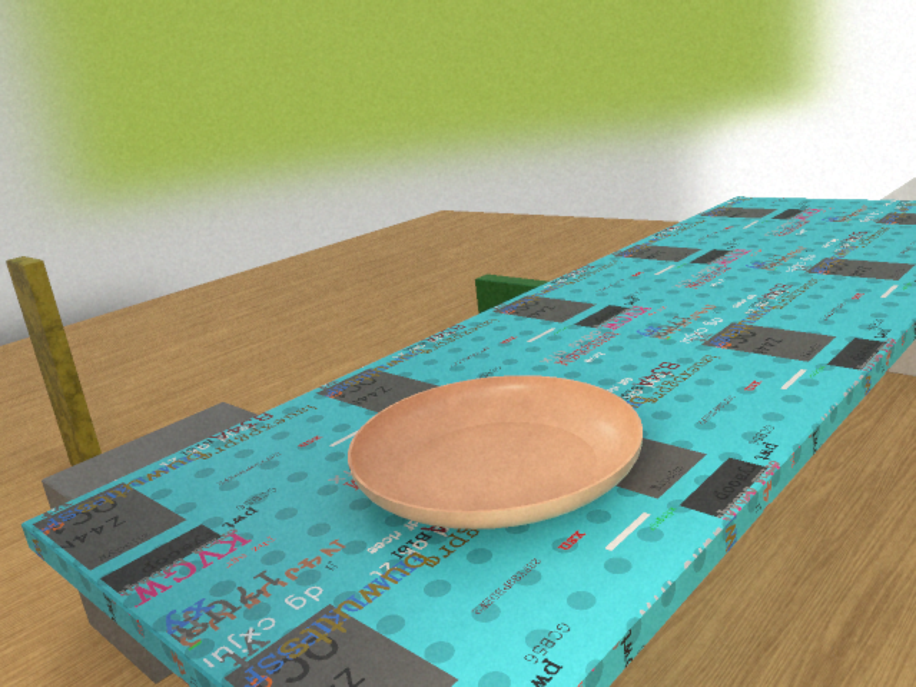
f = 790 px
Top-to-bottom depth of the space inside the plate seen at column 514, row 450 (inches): 1.4 inches
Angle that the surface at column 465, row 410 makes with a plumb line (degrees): 60 degrees
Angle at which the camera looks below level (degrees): 20 degrees
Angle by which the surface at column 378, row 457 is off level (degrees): 30 degrees
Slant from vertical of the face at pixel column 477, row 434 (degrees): 90 degrees
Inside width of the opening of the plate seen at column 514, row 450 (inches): 10.3 inches
